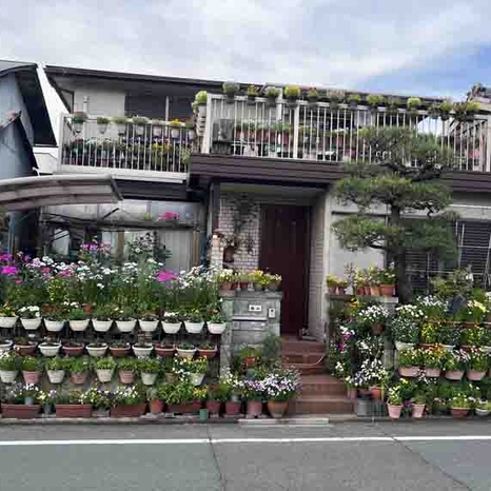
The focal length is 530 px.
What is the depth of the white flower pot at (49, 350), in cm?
768.8
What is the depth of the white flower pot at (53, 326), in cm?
772.3
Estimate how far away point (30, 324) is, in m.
7.719
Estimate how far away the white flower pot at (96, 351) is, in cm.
775.4
